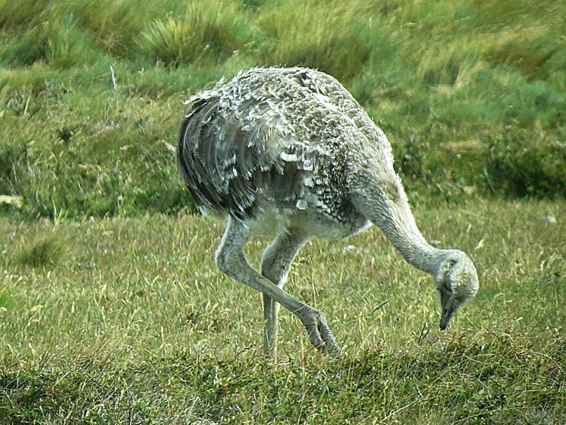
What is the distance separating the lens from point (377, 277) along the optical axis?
574 inches

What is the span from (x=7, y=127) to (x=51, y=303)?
28.7ft

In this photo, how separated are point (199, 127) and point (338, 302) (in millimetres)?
1989

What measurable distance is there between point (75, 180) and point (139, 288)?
6.20 m

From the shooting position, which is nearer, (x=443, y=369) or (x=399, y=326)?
(x=443, y=369)

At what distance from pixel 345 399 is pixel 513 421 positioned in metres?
0.82

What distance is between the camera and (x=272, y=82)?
11.8 metres

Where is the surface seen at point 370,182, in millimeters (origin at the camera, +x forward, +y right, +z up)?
(11031, 491, 170)

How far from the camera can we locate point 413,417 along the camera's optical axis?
9.34 m

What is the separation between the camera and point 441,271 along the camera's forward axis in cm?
1033

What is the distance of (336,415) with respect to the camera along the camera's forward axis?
351 inches

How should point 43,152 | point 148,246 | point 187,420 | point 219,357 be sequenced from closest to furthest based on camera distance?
point 187,420, point 219,357, point 148,246, point 43,152

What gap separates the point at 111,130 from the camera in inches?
851

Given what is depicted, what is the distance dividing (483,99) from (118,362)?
15.1 meters

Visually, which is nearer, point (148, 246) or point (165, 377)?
point (165, 377)

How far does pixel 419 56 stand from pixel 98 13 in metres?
4.66

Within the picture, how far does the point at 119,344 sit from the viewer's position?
10039 millimetres

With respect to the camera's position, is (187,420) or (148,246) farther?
(148,246)

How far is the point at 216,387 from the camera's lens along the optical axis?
9.22m

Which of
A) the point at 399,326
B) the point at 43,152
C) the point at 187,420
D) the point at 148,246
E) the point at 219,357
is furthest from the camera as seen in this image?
the point at 43,152

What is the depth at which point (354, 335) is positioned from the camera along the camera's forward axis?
11.5 meters

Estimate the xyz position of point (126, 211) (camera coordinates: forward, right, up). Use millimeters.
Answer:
(19406, -1550, 6)

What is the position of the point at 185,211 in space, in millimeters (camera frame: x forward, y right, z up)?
(19531, -976, 6)
